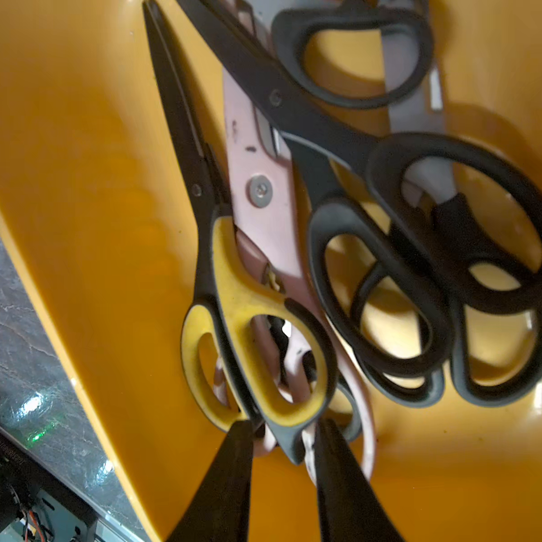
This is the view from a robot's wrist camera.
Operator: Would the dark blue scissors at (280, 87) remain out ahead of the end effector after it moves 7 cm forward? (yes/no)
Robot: No.
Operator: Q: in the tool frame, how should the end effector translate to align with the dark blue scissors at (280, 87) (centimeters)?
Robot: Left: 0.1 cm, up: 9.2 cm.
